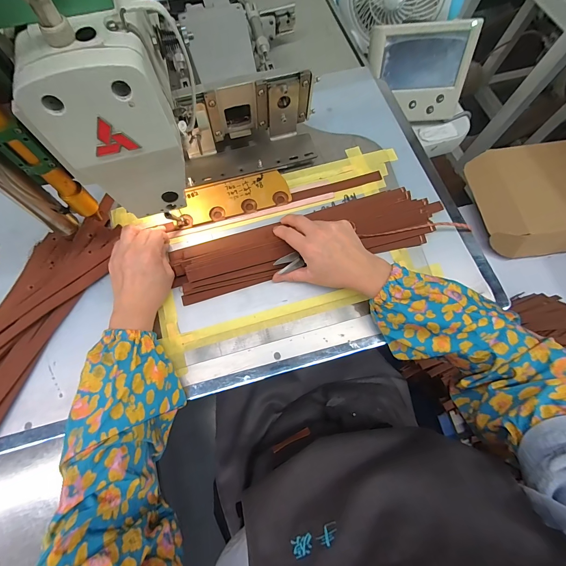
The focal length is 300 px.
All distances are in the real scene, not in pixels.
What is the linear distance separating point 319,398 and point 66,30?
2.061 feet

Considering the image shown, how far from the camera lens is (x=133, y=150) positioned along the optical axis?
0.25m

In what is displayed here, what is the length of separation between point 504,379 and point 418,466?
0.475 feet

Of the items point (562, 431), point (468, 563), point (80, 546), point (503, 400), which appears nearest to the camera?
point (468, 563)

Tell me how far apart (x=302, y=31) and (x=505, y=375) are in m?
0.71

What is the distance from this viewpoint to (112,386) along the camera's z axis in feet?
1.00

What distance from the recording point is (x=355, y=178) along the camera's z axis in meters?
0.48

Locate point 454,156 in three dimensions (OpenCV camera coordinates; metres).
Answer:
(0.812, -0.602, 1.446)

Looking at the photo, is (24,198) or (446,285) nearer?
(24,198)

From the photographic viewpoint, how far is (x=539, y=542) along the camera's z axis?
0.22 metres

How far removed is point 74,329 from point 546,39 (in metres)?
1.72

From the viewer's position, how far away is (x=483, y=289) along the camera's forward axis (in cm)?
43.2

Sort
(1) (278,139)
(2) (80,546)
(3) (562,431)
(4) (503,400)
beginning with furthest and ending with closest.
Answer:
(1) (278,139), (4) (503,400), (3) (562,431), (2) (80,546)

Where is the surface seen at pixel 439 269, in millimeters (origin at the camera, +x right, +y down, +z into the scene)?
(220, -20, 430)

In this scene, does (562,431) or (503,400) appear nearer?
(562,431)

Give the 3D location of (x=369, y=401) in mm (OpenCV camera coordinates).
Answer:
(157, 219, 556)

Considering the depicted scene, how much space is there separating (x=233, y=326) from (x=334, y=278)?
149mm

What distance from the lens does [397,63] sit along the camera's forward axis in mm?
595

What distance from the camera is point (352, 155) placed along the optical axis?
1.611ft

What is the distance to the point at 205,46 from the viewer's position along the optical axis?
433mm

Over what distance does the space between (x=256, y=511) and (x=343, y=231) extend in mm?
310

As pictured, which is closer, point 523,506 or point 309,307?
point 523,506

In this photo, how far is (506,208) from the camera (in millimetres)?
769
